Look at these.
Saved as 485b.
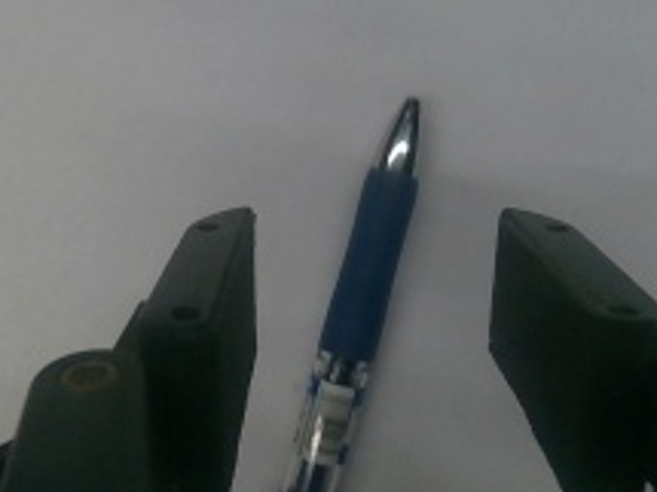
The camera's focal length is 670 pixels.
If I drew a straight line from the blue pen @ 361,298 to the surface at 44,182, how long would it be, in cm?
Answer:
7.4
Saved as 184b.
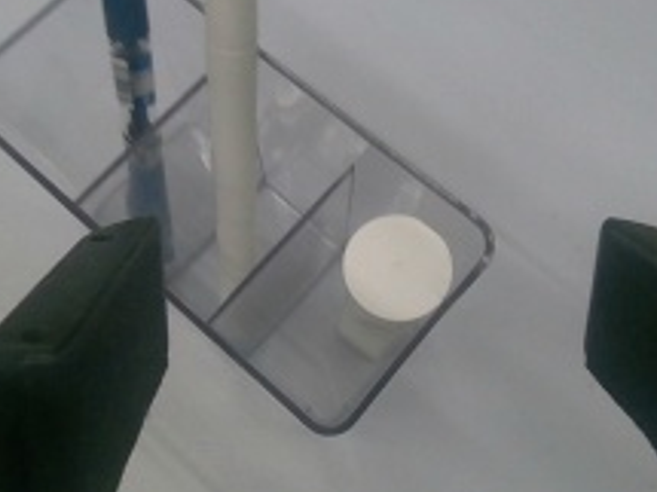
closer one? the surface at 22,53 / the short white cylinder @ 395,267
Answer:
short white cylinder @ 395,267
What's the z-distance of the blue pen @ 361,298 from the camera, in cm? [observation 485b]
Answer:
13.4
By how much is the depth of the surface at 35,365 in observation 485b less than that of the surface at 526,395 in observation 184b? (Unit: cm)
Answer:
10.1
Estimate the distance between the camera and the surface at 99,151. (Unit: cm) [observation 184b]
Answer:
26.8
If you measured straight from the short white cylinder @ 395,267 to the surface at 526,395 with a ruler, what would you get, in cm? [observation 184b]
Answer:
10.8
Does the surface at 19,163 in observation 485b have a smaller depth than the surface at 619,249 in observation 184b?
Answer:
No.
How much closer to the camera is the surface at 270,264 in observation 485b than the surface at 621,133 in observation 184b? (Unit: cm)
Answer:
13.3
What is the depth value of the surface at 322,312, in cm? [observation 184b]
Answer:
25.2
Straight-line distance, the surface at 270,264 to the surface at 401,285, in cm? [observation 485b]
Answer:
2.8
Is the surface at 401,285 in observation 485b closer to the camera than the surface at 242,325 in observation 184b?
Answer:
Yes.
